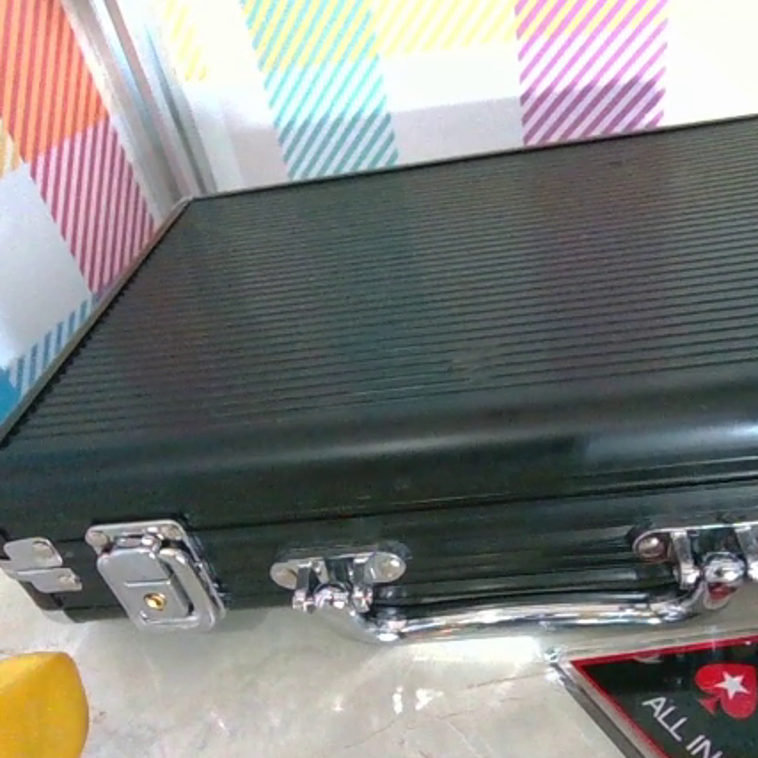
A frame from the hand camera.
- If the gripper moves 19 centimetres in the direction it points, is it still short of the black case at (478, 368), or not?
- No
- Whether the black case is to the gripper's right.
- Yes
